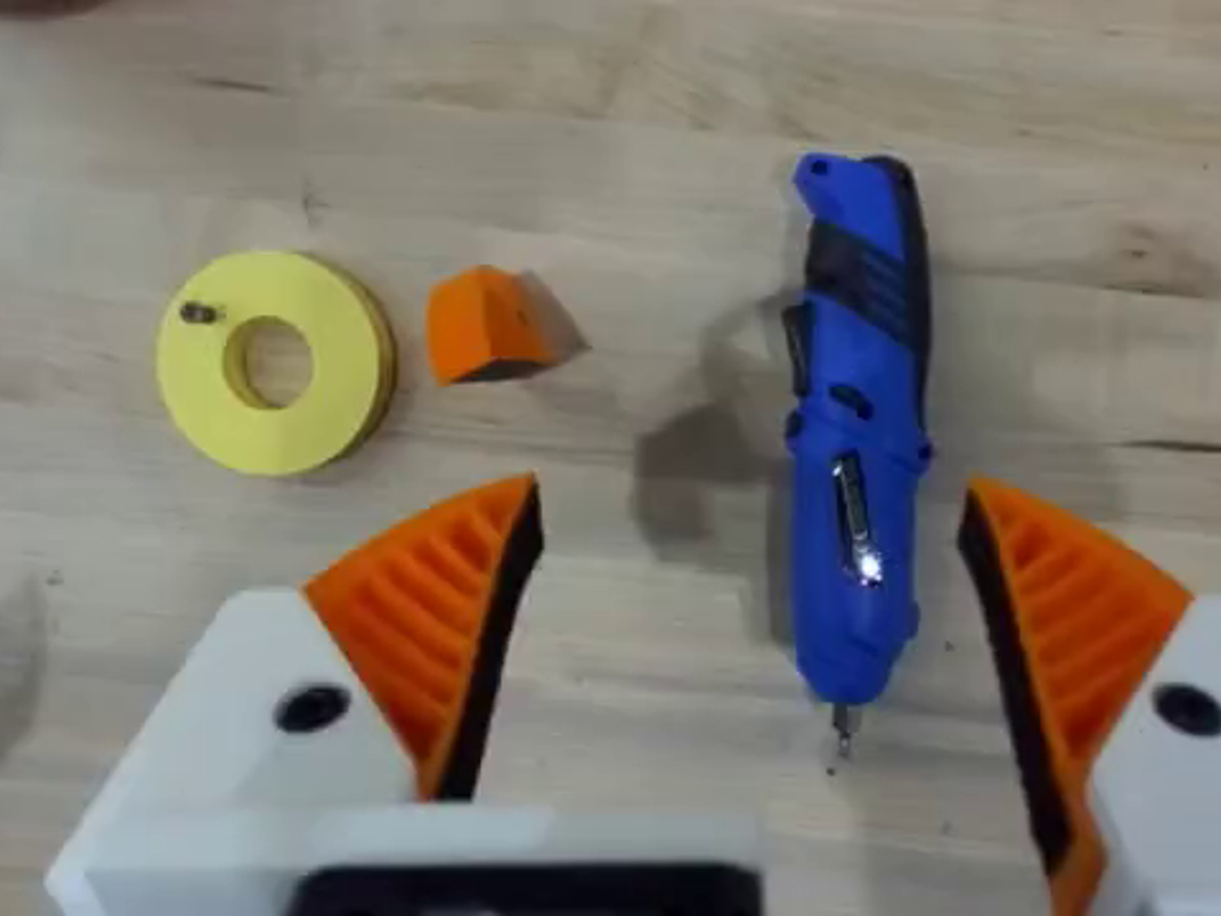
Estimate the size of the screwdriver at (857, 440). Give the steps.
True size ≈ 20.4 cm
Edge pixels: (857, 159), (857, 706)
Size in the image = 706 - 159 = 547 px
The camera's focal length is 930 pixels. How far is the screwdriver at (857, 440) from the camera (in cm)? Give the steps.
Depth = focal length * true size / size in the image = 930 * 20.4 / 547 = 34.7 cm
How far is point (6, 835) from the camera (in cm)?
40.7
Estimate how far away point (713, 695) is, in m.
0.392
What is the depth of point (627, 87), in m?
0.370
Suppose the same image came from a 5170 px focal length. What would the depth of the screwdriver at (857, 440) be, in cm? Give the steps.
Depth = focal length * true size / size in the image = 5170 * 20.4 / 547 = 192.8 cm
